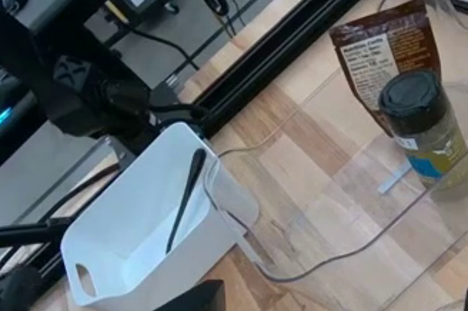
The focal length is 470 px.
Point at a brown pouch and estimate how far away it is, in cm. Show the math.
Position in the image: (384, 43)
Edges: (350, 85), (439, 54)
Apparent size = sqrt((439 - 350)**2 + (85 - 54)**2) = 94 px
Physical size ~ 7.7 cm
Distance from the camera = focal length * physical size / apparent size = 470 * 7.7 / 94 = 38.5 cm
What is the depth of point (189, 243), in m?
0.45
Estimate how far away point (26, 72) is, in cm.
48.7
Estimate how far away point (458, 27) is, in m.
0.49
